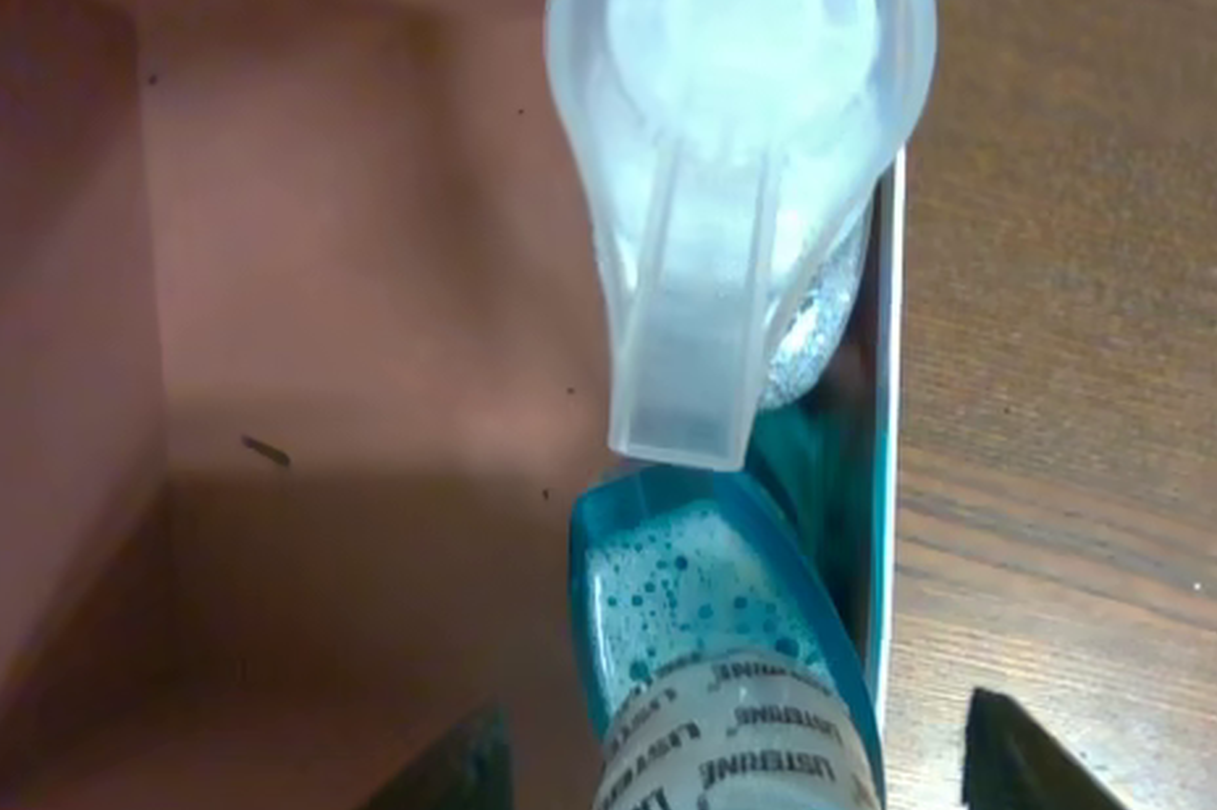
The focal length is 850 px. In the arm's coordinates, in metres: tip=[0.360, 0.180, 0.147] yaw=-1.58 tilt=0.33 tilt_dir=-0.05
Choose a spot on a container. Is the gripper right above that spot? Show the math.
Container: pixel (245, 352)
Where the gripper would land: (702, 505)
Error right in the image ≈ -0.131 m
Error up in the image ≈ 0.045 m
Image right, in the arm's axes = (cos(yaw), sin(yaw)) = (cos(-1.58), sin(-1.58)) = (-0.009, -1.000)
Image up, in the arm's axes = (-sin(yaw), cos(yaw)) = (1.000, -0.009)
Move = error right * image right + error up * image up = -0.131 * (-0.009, -1.000) + 0.045 * (1.000, -0.009) = (0.046, 0.131) m
Target = tip + move = (0.360, 0.180) + (0.046, 0.131) = (0.406, 0.311) m
Length of the move = sqrt(0.046^2 + 0.131^2) = 0.139 m
Lined up (within 0.02 m)? 0.139 >= 0.02, so no
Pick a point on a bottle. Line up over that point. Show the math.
Bottle: pixel (740, 74)
Where the gripper would land: (702, 505)
Error right in the image ≈ 0.002 m
Error up in the image ≈ 0.068 m
Image right, in the arm's axes = (cos(yaw), sin(yaw)) = (cos(-1.58), sin(-1.58)) = (-0.009, -1.000)
Image up, in the arm's axes = (-sin(yaw), cos(yaw)) = (1.000, -0.009)
Move = error right * image right + error up * image up = 0.002 * (-0.009, -1.000) + 0.068 * (1.000, -0.009) = (0.068, -0.003) m
Target = tip + move = (0.360, 0.180) + (0.068, -0.003) = (0.428, 0.177) m
Length of the move = sqrt(0.068^2 + (-0.003)^2) = 0.068 m
Lined up before the move (within 0.02 m)? 0.068 >= 0.02, so no
